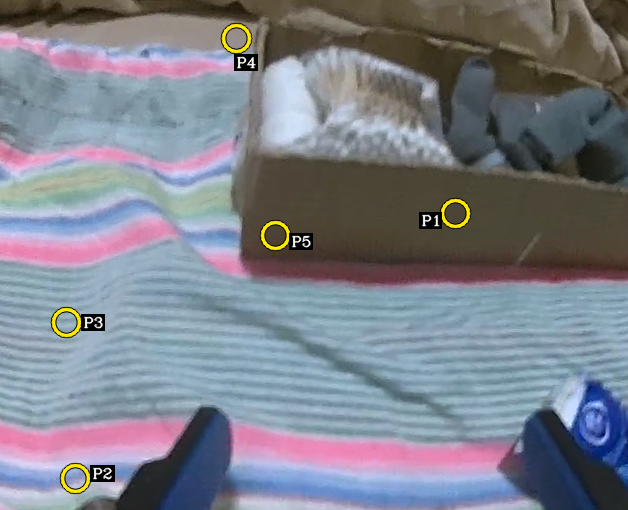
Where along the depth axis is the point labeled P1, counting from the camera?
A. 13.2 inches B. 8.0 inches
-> B. 8.0 inches
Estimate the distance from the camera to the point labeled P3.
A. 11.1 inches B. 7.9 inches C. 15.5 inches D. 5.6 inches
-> B. 7.9 inches
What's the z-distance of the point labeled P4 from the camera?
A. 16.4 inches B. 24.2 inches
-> A. 16.4 inches
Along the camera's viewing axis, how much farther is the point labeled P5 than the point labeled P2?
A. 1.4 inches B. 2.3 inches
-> B. 2.3 inches
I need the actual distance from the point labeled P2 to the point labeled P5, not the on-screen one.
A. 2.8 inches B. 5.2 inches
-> B. 5.2 inches
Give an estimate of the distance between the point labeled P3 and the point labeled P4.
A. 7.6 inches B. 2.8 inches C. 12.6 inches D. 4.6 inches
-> C. 12.6 inches
